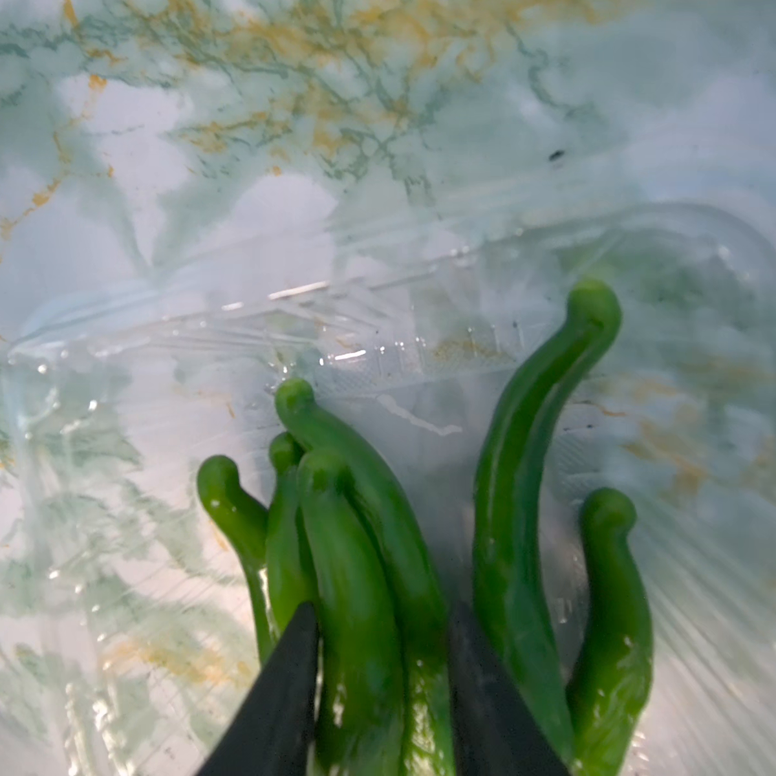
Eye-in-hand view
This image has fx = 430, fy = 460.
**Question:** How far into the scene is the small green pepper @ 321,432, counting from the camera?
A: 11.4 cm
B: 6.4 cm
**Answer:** A

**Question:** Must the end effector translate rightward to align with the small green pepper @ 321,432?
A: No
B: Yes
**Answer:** A

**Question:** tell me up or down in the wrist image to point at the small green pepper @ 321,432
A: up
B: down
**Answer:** A

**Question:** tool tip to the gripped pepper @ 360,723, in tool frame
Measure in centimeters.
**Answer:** 0.2 cm left, 0.0 cm down, 1.8 cm back

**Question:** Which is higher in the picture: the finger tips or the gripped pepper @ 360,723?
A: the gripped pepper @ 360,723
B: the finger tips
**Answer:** B

